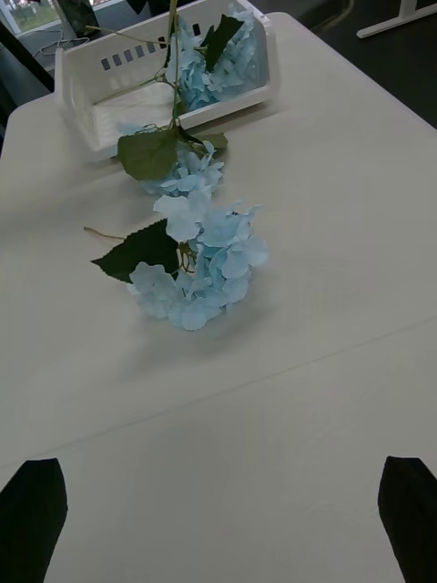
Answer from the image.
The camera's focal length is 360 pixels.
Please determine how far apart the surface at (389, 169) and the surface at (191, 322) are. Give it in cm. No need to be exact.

35 centimetres

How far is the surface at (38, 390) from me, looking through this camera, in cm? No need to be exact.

41 centimetres

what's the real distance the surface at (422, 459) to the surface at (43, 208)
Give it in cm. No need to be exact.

64 centimetres

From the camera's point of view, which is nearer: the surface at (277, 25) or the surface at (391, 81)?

the surface at (277, 25)

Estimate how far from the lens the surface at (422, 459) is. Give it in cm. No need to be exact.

29 centimetres

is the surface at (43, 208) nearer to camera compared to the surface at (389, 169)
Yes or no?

no

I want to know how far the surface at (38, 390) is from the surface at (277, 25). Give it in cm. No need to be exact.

92 centimetres

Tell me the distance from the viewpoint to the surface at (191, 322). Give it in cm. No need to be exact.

39 centimetres

